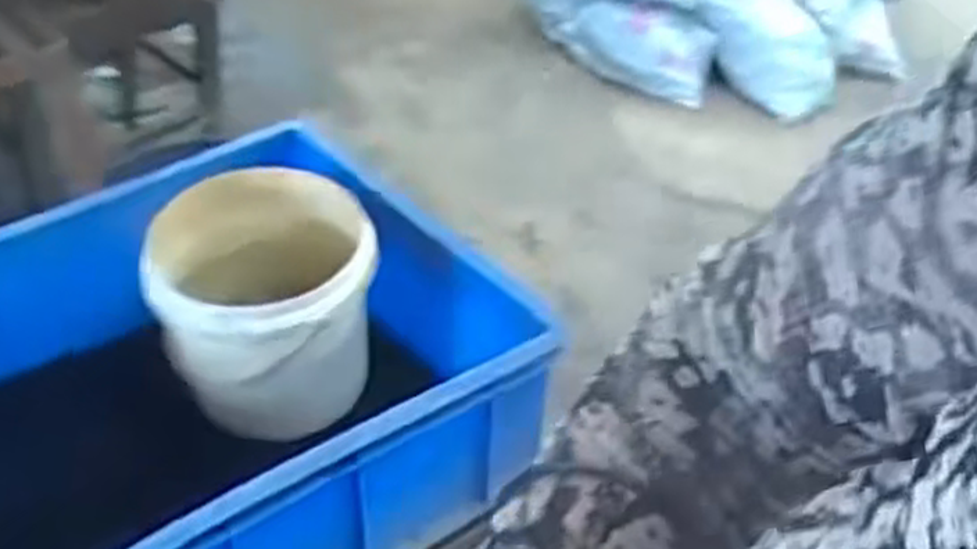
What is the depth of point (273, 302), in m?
0.705
